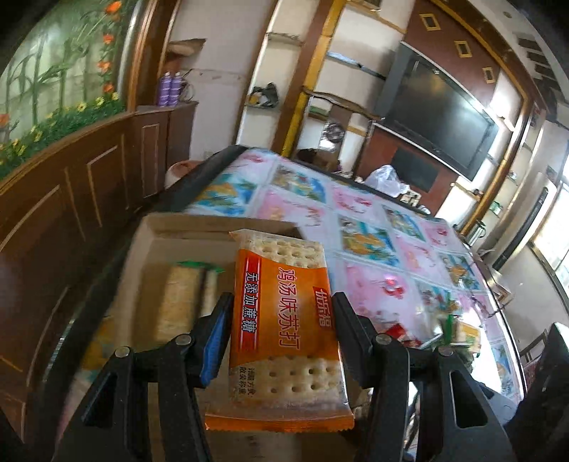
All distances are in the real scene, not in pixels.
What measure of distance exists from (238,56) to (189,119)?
0.573 meters

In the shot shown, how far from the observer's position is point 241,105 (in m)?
1.163

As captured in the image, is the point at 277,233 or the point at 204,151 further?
the point at 204,151

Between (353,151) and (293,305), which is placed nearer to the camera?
(293,305)

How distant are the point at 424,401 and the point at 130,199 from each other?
146.2 cm

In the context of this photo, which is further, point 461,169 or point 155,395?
point 461,169

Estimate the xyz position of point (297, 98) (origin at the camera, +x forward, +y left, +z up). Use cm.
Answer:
(121.8, -9.1, 92.1)

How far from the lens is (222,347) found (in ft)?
0.283

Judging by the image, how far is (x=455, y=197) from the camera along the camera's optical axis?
5.550ft

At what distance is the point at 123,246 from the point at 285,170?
0.416m

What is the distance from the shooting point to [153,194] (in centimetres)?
127.2

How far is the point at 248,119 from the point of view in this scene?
4.382 feet

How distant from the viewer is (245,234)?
136 mm

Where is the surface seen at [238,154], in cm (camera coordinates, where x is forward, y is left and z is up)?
(52.2, 11.4, 21.6)

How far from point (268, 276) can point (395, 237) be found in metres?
0.422

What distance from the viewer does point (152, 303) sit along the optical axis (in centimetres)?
18.7

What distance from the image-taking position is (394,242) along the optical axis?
1.415ft
